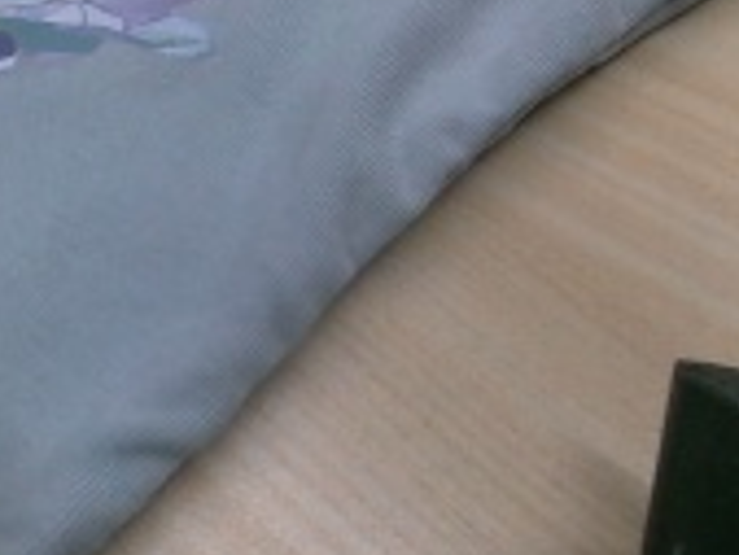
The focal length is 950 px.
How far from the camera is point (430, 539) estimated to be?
103 millimetres

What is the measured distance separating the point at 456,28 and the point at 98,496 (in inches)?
3.15

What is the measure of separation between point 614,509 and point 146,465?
0.05 m

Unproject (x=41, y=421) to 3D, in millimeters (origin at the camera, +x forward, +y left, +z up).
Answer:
(100, 36, -16)

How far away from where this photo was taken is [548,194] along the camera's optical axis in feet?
0.43

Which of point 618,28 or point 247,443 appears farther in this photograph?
point 618,28

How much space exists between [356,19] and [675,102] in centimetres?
4.6

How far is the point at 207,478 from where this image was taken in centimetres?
10.3

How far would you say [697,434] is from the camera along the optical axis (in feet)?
0.28

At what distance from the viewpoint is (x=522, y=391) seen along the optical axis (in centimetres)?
11.5

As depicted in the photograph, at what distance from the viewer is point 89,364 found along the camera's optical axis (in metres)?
0.10

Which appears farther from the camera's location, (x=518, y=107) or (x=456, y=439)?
(x=518, y=107)

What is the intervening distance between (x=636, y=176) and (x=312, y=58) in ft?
0.15

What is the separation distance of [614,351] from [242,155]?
52mm

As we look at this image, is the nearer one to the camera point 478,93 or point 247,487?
point 247,487

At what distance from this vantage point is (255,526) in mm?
101

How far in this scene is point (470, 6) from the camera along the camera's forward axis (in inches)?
5.47

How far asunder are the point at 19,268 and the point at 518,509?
6.4cm

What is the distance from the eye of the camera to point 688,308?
125 millimetres

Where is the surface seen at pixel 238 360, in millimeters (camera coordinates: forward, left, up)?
(104, 15, -9)

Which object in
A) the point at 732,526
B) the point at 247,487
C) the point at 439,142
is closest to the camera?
the point at 732,526

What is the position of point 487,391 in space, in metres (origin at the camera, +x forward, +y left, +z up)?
(0.114, -0.013, -0.013)

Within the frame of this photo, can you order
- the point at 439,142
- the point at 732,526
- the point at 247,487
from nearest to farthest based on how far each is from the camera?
1. the point at 732,526
2. the point at 247,487
3. the point at 439,142
